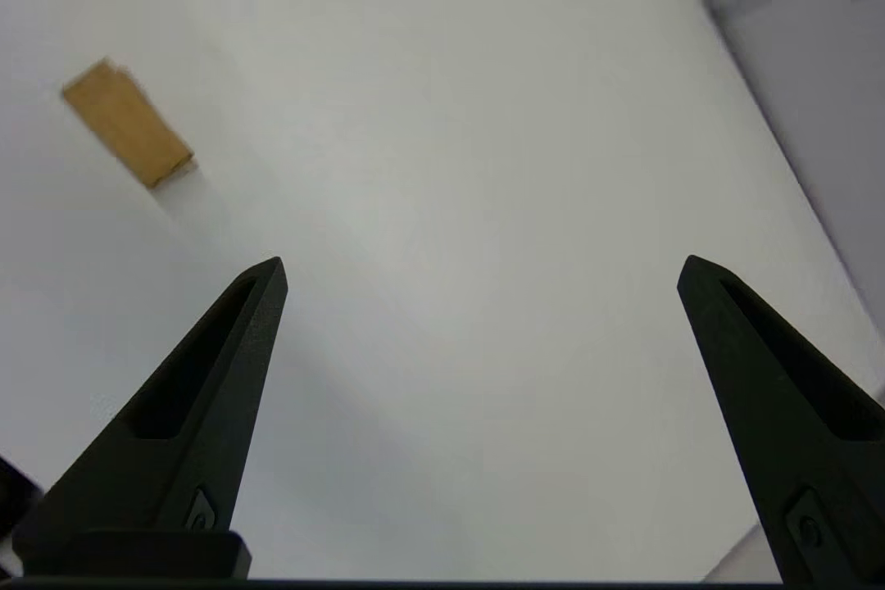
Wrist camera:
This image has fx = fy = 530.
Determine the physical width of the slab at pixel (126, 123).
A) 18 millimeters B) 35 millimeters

B

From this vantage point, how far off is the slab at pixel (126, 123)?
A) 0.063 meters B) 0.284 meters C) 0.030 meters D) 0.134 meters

B

